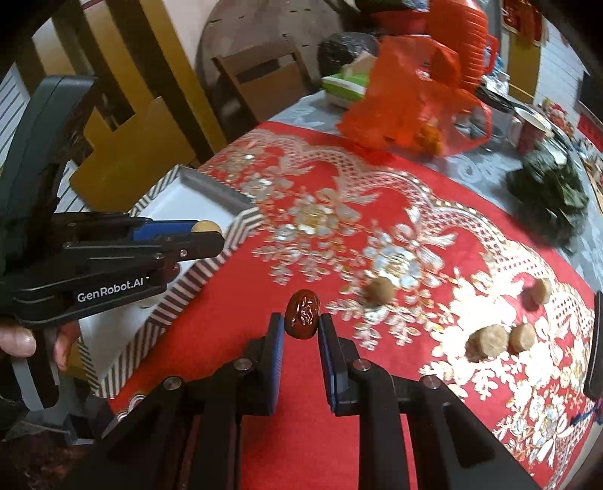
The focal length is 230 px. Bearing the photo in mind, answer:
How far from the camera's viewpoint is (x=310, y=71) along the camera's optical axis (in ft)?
2.457

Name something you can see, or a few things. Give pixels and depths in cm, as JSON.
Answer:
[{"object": "date", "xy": [302, 314], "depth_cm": 11.4}]

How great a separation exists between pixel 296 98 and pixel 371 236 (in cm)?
84.7

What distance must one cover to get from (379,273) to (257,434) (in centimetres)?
19.0

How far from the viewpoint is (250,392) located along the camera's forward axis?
69 millimetres

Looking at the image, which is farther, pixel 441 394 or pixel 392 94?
pixel 392 94

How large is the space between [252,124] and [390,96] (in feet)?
2.217

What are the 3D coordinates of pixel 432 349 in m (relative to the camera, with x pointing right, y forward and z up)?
(0.120, 0.169, -0.079)

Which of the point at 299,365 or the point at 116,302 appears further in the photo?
the point at 299,365

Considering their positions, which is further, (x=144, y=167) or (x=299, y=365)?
(x=144, y=167)

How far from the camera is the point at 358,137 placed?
1.022 feet

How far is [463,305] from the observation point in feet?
0.587

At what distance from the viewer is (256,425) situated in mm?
165

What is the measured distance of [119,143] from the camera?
0.473 meters

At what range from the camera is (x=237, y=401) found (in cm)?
6.0

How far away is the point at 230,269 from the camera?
254mm

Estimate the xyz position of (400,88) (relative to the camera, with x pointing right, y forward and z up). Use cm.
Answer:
(12.3, 19.9, 20.5)

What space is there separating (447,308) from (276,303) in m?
0.167
